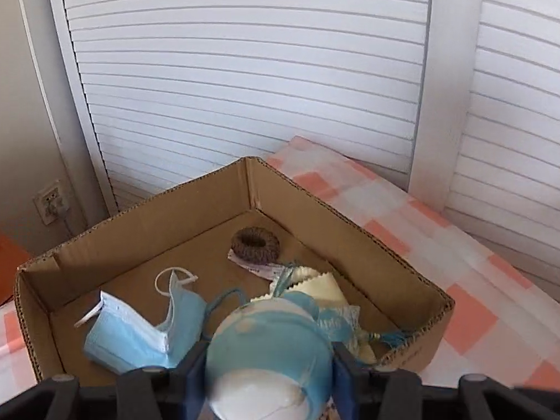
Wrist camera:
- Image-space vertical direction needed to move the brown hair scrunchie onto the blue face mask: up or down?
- Down.
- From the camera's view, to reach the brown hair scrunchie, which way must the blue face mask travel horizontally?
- Right.
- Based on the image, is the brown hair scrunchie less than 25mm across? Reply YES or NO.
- NO.
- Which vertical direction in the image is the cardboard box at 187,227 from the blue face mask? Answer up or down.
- Up.
